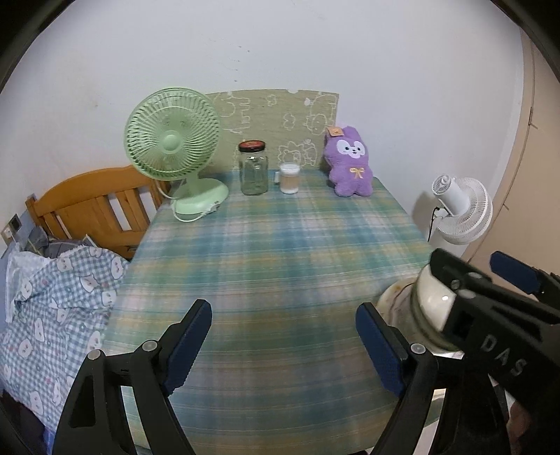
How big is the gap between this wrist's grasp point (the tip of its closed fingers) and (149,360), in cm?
8.6

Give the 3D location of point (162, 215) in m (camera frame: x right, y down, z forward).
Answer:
(-0.325, -0.076, 0.514)

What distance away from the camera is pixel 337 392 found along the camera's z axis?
0.235 metres

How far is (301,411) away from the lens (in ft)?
0.714

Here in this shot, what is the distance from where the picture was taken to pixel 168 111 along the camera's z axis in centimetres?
30.2

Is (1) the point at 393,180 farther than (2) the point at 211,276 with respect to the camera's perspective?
Yes

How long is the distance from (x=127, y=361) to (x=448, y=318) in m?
0.128

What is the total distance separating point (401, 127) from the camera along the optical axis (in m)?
0.587

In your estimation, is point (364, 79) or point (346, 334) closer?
point (346, 334)

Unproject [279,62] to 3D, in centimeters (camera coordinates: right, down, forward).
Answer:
(-0.9, -50.4, 43.8)

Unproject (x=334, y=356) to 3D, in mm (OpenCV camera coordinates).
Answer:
(74, 162, 276)

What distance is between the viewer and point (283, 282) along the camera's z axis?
373mm

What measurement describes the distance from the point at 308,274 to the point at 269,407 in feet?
0.774

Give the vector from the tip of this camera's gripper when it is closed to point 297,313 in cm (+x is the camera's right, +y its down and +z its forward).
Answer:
(2.4, 7.6, 19.8)

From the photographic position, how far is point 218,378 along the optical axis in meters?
0.248

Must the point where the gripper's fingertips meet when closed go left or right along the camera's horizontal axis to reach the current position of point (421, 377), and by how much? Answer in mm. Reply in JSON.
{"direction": "right", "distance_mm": 49}

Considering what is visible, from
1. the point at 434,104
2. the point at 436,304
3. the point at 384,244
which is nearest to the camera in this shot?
the point at 436,304

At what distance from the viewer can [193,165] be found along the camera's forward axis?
0.418 metres

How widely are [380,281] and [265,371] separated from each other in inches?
10.24

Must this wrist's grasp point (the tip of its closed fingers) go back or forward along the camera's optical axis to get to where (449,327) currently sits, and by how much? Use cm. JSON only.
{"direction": "back", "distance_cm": 7.2}

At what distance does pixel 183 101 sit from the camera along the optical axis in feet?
1.009

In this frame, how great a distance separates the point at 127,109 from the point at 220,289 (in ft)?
2.076

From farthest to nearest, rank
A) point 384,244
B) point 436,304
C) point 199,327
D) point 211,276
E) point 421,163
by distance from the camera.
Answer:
point 421,163, point 384,244, point 211,276, point 436,304, point 199,327

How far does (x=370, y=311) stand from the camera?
3.94 inches

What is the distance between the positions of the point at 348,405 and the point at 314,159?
66.7 cm

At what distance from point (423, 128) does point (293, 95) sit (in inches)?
19.34

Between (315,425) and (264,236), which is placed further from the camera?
(264,236)
